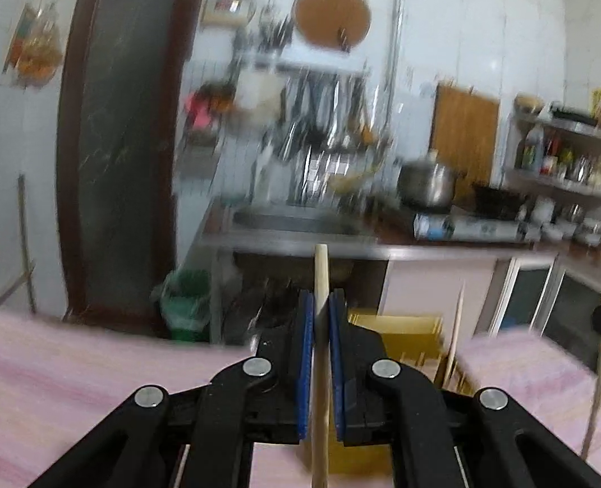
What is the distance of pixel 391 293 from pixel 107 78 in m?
1.542

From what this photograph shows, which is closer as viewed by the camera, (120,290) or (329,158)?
(329,158)

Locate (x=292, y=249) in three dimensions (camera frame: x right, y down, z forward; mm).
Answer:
(-24, 16, 1048)

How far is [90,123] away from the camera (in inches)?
52.93

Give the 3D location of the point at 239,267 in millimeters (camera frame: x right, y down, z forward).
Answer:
(-209, 81, 1183)

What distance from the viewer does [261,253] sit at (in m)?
1.144

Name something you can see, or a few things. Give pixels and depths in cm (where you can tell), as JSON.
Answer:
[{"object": "wooden chopstick", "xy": [319, 420], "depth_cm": 10.6}, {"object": "bench", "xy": [40, 397]}]

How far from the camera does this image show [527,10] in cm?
145.7

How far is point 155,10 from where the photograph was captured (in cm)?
121.8

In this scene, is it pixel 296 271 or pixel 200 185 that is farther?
pixel 200 185

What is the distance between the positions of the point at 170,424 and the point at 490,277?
5.043 feet

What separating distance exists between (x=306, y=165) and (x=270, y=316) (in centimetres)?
67.3

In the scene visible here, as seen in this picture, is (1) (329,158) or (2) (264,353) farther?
(1) (329,158)

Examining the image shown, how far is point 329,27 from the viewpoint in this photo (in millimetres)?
1353

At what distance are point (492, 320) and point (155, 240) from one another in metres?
1.602

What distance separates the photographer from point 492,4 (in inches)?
55.95

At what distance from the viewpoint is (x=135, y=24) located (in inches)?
48.22

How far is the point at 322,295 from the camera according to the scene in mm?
124
